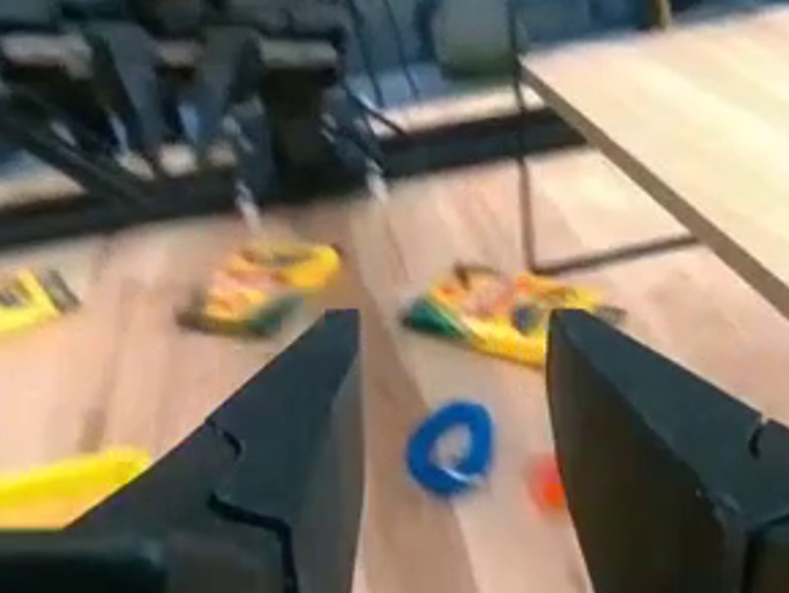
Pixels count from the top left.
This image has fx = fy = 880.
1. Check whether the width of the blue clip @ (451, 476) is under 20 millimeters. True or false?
False
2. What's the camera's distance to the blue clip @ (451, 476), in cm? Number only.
40.8
